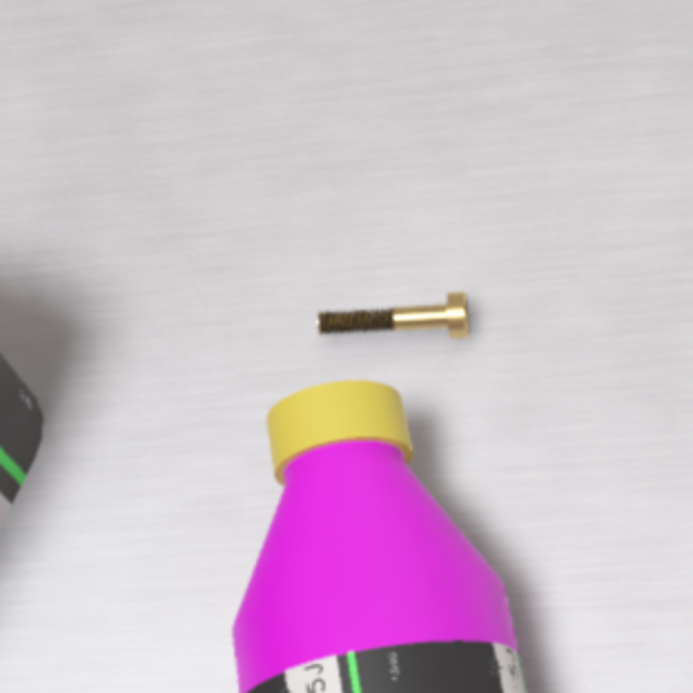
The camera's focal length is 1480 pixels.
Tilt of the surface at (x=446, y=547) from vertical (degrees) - 36°
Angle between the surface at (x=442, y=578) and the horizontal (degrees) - 37°
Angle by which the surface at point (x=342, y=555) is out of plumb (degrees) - 63°
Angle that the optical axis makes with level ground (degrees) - 64°
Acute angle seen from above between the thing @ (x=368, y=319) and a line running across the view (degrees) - 0°
